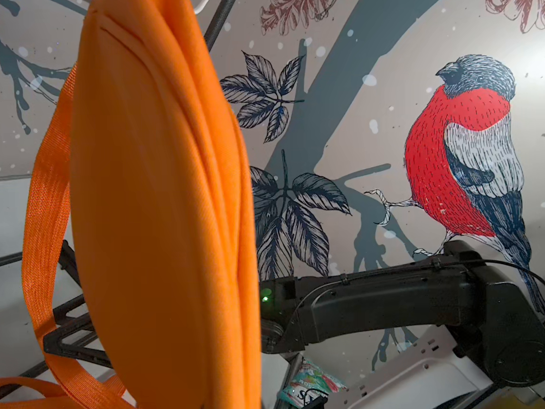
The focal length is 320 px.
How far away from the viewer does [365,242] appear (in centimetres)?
68.6

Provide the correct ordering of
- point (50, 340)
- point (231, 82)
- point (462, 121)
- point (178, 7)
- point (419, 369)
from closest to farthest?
point (178, 7), point (50, 340), point (419, 369), point (462, 121), point (231, 82)

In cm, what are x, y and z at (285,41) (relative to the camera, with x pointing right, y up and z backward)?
(1.9, 29.8, -66.0)

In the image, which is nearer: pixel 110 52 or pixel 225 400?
pixel 225 400

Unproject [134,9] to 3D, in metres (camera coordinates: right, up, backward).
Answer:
(-0.035, 0.045, -0.078)

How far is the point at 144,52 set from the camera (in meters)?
0.08

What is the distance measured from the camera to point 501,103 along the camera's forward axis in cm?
59.4

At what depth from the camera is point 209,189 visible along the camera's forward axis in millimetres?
71

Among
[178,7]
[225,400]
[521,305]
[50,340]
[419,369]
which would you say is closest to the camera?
[225,400]

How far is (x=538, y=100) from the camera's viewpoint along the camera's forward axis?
0.58 meters

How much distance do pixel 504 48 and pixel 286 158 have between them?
0.38 m

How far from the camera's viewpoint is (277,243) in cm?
73.7

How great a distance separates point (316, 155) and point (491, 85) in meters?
0.29

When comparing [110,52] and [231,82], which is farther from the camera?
[231,82]

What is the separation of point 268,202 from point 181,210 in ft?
2.15

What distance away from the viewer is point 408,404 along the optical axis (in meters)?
0.39

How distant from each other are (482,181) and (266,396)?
0.54 metres

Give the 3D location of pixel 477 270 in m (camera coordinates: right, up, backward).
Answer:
(0.199, -0.063, -0.345)

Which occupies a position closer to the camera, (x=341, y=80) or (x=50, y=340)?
(x=50, y=340)

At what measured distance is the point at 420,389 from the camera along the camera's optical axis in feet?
1.25

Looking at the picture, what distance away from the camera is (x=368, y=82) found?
629 millimetres

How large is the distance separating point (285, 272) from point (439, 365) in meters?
0.41

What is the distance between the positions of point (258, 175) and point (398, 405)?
18.56 inches
